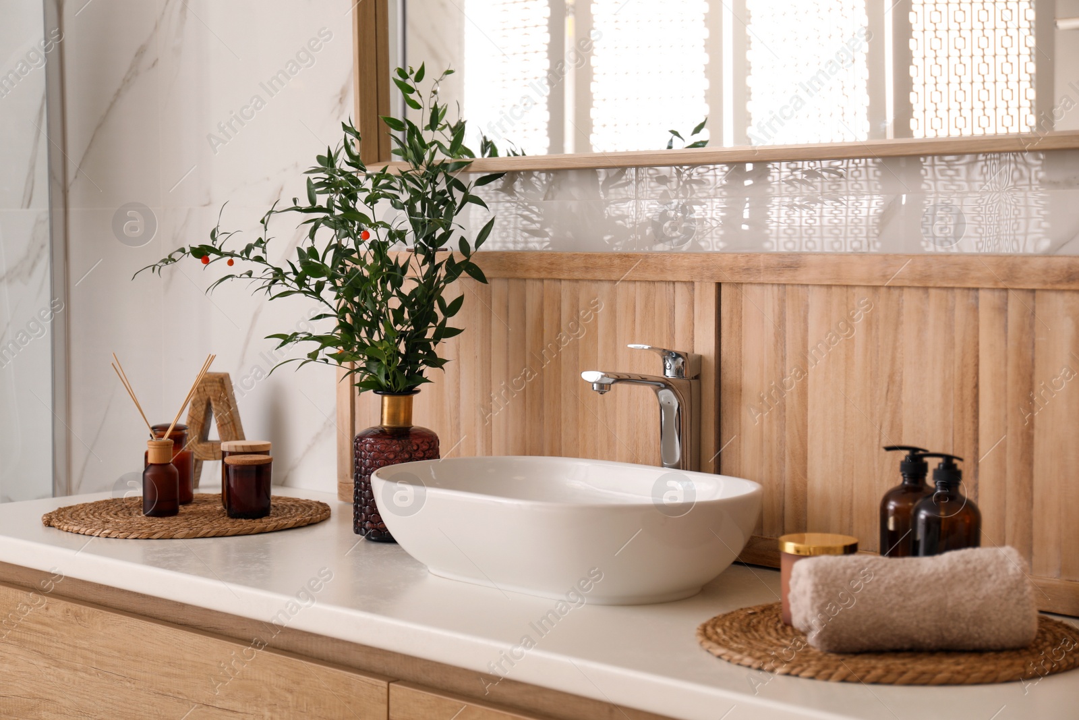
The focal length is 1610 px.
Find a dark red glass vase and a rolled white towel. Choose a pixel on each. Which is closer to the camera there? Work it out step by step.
Dark red glass vase: at (383, 455), depth ≈ 200.1 cm
Rolled white towel: at (914, 601), depth ≈ 150.8 cm
Comparison: 150.8 < 200.1
Answer: rolled white towel
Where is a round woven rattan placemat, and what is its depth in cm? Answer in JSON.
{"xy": [183, 523], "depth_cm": 205.4}
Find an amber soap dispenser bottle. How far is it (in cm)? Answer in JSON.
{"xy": [902, 501], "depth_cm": 167.6}
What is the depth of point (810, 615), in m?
1.526
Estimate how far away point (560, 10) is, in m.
2.065
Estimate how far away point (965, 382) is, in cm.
175.0
